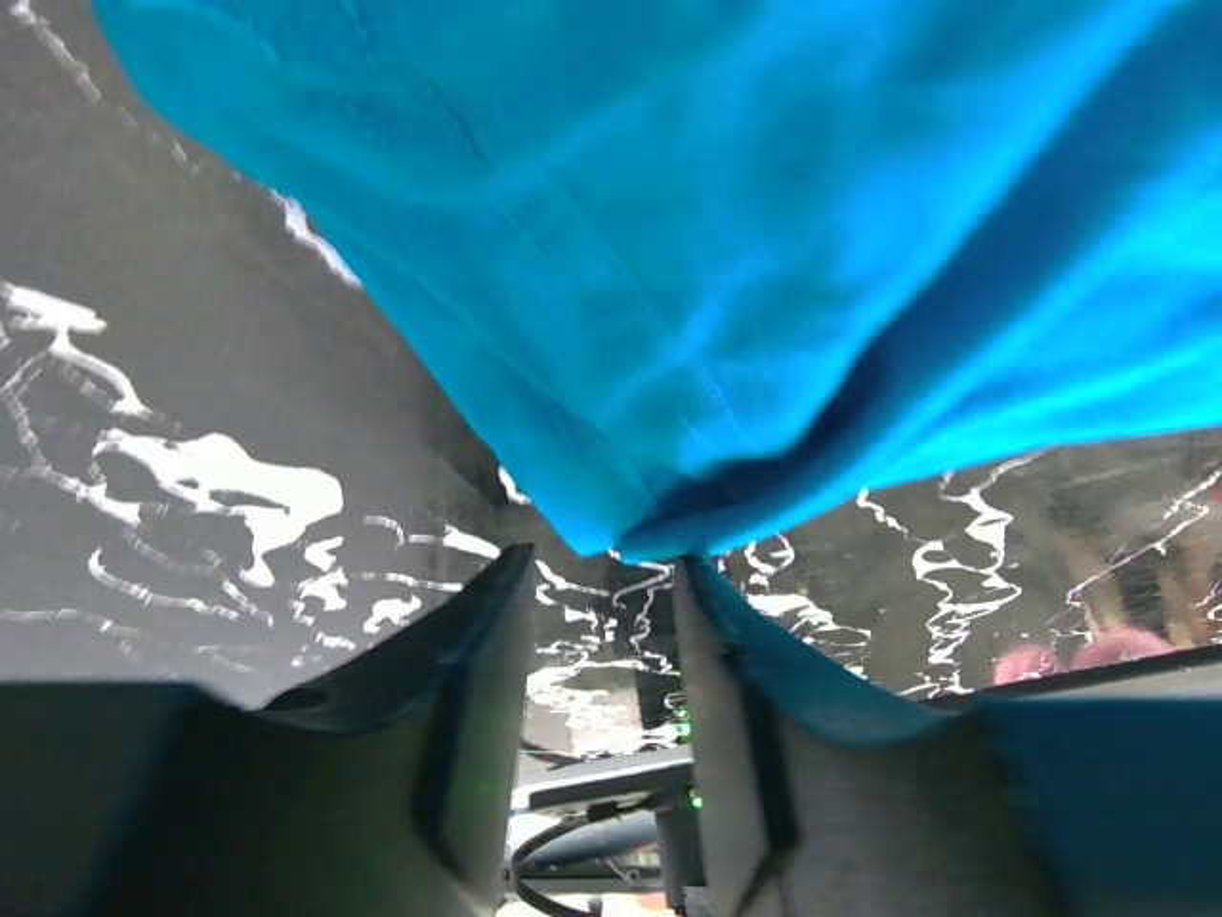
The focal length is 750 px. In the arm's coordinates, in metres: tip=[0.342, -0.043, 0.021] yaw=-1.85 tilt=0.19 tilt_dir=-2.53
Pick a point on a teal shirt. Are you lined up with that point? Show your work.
Teal shirt: pixel (736, 262)
Spot straight below the gripper: (601, 541)
Offset right in the image ≈ 0.015 m
Offset up in the image ≈ 0.078 m
Image right, in the arm's axes = (cos(yaw), sin(yaw)) = (cos(-1.85), sin(-1.85)) = (-0.276, -0.961)
Image up, in the arm's axes = (-sin(yaw), cos(yaw)) = (0.961, -0.276)
Move = offset right × image right + offset up × image up = 0.015 × (-0.276, -0.961) + 0.078 × (0.961, -0.276) = (0.071, -0.036) m
Goal = tip + move = (0.342, -0.043) + (0.071, -0.036) = (0.413, -0.079) m
Length of the move = √(0.071² + (-0.036)²) = 0.080 m
Lined up (within 0.02 m)? 0.080 ≥ 0.02, so no
